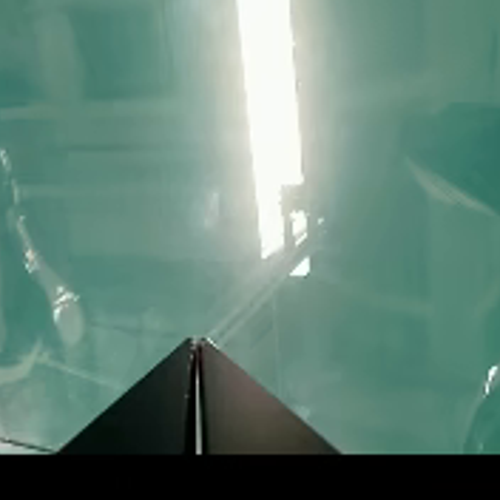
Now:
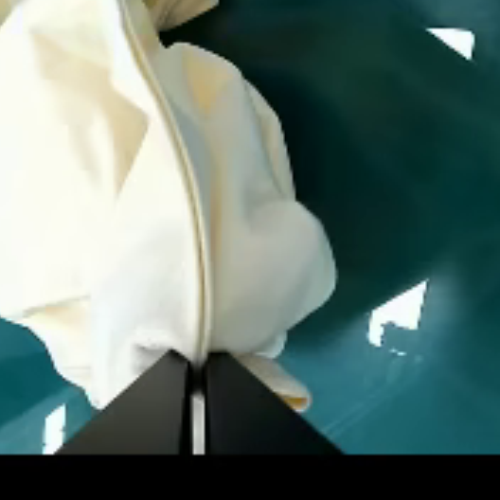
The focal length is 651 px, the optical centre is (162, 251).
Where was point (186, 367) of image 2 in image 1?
on the gripper
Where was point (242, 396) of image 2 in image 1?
on the gripper
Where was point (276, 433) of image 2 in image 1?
on the gripper
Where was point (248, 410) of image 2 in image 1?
on the gripper
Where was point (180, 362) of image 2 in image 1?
on the gripper
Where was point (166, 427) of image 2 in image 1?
on the gripper
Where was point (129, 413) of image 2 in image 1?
on the gripper
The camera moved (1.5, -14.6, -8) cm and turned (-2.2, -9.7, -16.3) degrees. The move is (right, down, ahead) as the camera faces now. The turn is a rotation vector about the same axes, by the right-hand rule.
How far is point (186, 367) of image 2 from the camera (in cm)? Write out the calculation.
Same point in image 1: it moves with the camera, so can't triangulate
Depth ~ 14.4 cm
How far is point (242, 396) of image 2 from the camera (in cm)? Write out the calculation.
Same point in image 1: it moves with the camera, so can't triangulate
Depth ~ 12.7 cm
